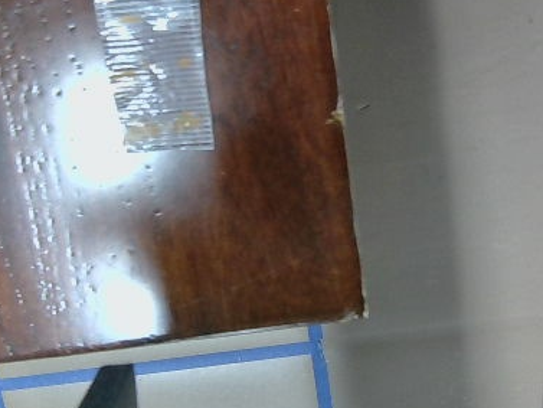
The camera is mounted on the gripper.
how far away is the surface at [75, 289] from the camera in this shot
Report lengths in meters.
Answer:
~0.244 m.
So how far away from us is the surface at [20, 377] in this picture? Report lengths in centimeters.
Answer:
~48.9 cm.
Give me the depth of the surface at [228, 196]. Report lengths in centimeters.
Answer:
~23.1 cm.
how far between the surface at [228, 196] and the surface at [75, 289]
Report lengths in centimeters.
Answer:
~6.5 cm.
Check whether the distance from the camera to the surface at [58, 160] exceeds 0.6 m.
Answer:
No.
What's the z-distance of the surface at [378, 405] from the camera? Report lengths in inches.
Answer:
~19.4 in.
